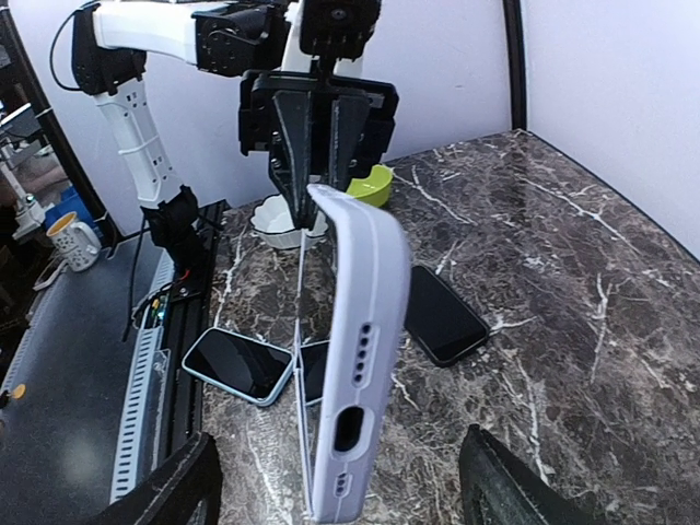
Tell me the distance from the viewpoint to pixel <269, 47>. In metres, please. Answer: About 0.274 m.
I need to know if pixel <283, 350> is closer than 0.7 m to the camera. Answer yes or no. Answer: Yes.
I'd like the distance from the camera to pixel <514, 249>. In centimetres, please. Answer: About 48.4 cm.
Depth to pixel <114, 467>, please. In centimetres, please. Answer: About 35.5 cm.
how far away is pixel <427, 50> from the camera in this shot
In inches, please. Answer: About 26.9 in.
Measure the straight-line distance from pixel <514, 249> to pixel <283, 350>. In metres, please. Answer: About 0.338 m.
